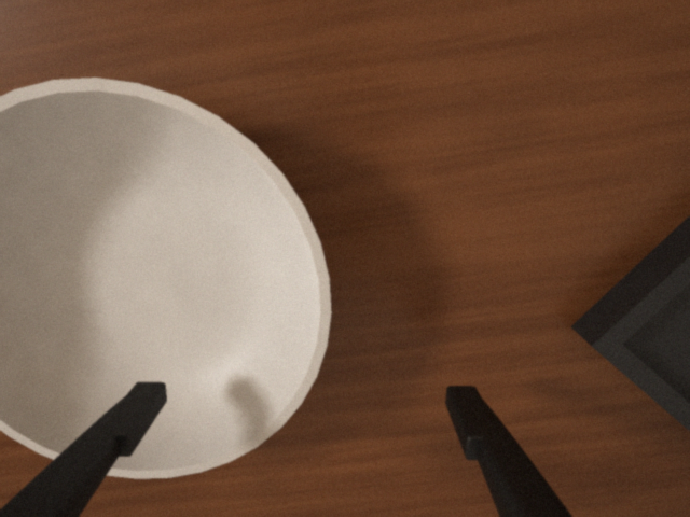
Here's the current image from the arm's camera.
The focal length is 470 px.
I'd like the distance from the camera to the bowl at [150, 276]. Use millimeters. 157 mm
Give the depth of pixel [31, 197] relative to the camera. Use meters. 0.144 m
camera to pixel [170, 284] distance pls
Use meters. 0.158 m
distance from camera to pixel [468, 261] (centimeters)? 15.9 cm
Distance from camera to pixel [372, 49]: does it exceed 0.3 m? No
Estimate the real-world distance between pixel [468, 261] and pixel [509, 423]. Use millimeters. 67 mm
